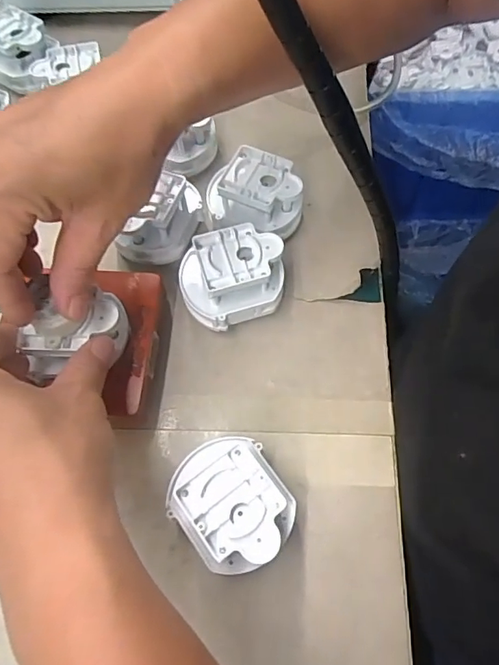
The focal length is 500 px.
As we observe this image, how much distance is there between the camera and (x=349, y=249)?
1.224ft

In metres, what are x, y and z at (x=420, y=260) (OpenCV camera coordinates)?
(0.326, -0.138, 0.936)

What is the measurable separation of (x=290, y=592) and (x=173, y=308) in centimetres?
19.9

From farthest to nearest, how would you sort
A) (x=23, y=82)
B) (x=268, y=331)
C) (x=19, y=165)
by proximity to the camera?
(x=23, y=82) → (x=268, y=331) → (x=19, y=165)

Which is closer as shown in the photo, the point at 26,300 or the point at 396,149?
the point at 26,300

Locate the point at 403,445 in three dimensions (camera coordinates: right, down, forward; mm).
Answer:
(98, 72, 317)

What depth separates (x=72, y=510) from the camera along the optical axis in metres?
0.197

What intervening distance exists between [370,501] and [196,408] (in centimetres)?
12.3

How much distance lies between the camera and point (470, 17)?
1.013 ft

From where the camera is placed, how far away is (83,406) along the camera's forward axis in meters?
0.236

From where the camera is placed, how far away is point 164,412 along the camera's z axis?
33.4cm

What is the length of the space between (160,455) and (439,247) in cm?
77.5

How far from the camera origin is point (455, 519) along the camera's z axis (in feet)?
0.924

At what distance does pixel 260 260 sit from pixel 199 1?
0.145 m

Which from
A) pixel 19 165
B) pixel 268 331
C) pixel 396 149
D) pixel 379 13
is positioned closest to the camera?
pixel 19 165

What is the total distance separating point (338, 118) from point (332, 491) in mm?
215

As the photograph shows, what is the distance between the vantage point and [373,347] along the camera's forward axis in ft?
1.142

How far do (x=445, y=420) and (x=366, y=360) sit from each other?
0.232ft

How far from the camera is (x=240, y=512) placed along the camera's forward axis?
26.3 centimetres

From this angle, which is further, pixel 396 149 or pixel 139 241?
pixel 396 149

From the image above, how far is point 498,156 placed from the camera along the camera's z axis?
738mm

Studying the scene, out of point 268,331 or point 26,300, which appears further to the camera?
point 268,331

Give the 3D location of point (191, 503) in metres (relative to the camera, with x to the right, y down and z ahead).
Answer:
(-0.029, 0.087, 0.263)
